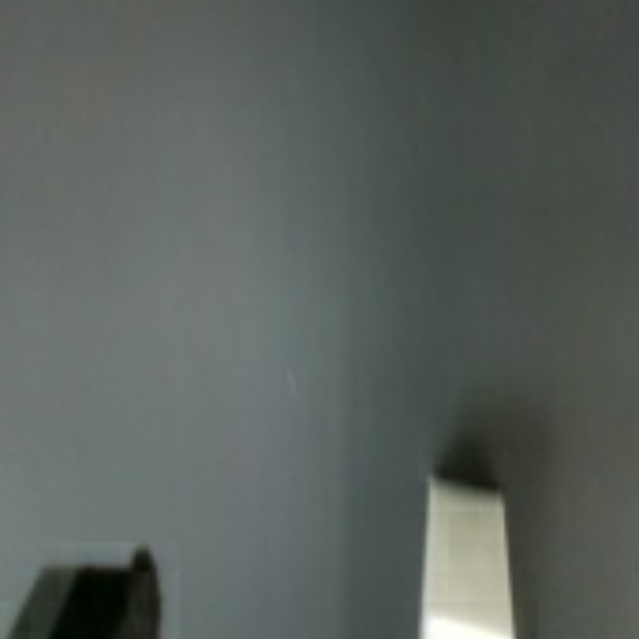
white post pixel = (468,596)
the surface at (244,364) z-depth (centimetres) = 17.1
